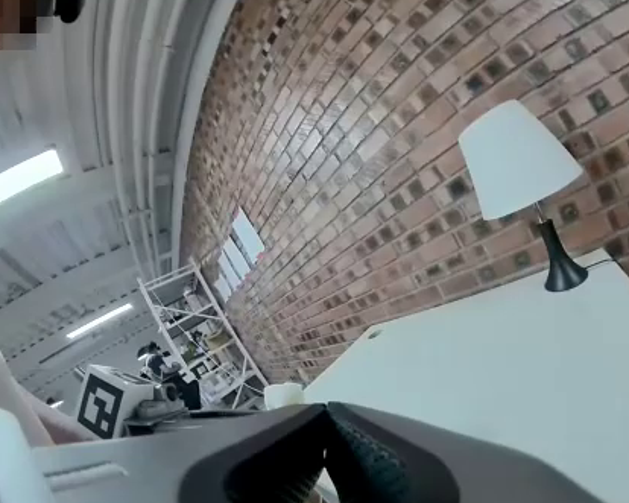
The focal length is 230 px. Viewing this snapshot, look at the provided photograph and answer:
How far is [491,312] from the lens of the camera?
0.424m

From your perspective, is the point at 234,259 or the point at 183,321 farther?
the point at 183,321

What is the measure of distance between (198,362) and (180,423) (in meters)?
2.411

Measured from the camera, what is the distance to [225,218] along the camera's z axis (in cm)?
153.9

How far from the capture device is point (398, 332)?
662 millimetres

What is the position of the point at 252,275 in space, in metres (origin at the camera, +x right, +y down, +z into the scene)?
(-0.417, 0.158, 1.525)

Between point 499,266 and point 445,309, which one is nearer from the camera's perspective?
point 499,266

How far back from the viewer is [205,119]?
134.6 cm

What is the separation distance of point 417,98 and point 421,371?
0.674 meters

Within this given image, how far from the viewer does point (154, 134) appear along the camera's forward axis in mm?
1471

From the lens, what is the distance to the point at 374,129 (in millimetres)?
658

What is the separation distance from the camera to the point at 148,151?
1604 millimetres

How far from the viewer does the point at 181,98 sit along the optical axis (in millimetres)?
1737

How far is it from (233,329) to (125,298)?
8.795ft

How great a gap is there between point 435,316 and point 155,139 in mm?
2092

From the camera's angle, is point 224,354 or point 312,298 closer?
point 312,298

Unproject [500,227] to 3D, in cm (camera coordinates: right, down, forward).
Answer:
(46.6, -7.8, 48.6)

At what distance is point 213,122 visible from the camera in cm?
129.3

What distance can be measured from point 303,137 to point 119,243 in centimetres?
346.2

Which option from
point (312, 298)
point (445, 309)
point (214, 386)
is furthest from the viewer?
point (214, 386)

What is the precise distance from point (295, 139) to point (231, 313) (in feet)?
6.022

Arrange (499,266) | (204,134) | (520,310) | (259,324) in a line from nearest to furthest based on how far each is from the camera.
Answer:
1. (520,310)
2. (499,266)
3. (204,134)
4. (259,324)

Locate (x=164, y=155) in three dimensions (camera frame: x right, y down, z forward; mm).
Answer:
(-1541, -1036, 2147)
